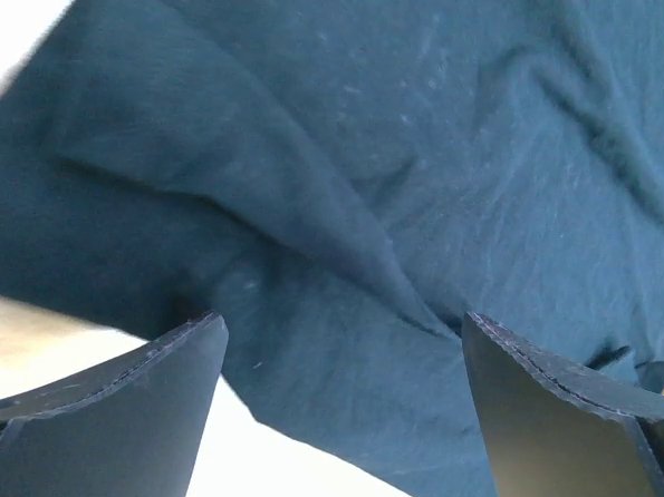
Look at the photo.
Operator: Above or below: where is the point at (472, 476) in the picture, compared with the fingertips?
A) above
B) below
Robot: B
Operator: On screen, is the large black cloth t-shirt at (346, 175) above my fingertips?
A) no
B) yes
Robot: B
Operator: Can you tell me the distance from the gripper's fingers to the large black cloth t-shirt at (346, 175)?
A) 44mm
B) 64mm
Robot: B
